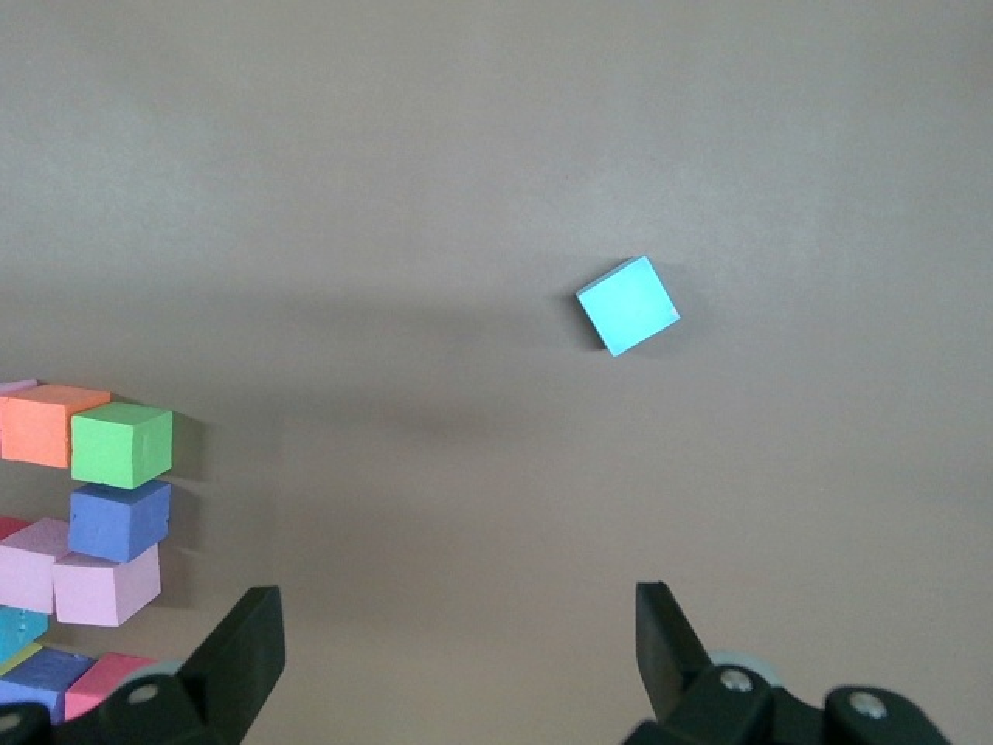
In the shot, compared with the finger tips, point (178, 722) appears lower.
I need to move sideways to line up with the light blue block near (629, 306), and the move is 4.6 inches right.
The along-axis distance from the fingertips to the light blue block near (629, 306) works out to 12.8 inches.
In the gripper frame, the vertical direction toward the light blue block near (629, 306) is up.
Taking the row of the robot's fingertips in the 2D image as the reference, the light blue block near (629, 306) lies above it.
